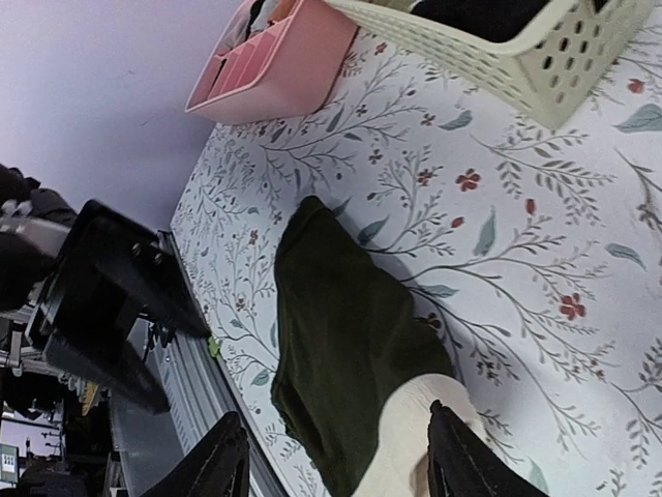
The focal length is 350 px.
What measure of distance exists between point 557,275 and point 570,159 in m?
0.07

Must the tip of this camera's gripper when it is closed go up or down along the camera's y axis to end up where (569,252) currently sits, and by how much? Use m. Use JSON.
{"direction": "up", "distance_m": 0.049}

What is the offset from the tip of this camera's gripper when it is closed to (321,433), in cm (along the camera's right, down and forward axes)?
(-1.0, 8.5, 14.0)

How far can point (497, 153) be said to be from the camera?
204 millimetres

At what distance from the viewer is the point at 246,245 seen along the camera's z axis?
0.40 meters

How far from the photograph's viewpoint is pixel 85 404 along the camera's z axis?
71.7 centimetres

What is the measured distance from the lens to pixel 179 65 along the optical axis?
1.985 ft

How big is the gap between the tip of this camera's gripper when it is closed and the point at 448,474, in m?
0.04

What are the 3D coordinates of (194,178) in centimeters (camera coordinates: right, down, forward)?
(-26.2, -12.8, 62.9)

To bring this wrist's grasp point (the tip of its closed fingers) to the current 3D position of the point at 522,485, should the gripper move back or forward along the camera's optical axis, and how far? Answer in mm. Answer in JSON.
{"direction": "back", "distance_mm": 42}

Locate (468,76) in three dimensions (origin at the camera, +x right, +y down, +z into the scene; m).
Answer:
(0.097, -0.121, 0.220)

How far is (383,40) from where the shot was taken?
0.33m

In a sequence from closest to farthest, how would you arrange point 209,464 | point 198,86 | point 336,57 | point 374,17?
point 209,464 < point 374,17 < point 336,57 < point 198,86

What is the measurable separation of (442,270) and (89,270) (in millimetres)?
211

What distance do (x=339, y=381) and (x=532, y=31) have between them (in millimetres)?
235

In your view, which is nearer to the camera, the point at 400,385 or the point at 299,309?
the point at 400,385

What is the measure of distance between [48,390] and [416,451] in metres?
3.77

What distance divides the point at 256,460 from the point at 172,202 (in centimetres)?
60.3

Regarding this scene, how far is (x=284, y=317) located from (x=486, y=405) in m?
0.18

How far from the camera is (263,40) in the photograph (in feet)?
1.36

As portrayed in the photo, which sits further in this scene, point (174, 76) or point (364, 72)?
point (174, 76)

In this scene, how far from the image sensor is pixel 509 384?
162 millimetres

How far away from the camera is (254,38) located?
16.56 inches

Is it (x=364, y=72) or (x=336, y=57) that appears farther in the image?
(x=336, y=57)

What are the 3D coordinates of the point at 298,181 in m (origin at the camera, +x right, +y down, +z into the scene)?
(-0.035, -0.067, 0.361)

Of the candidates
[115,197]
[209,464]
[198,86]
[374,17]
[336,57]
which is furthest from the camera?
[115,197]

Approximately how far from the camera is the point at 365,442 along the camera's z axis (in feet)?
0.67
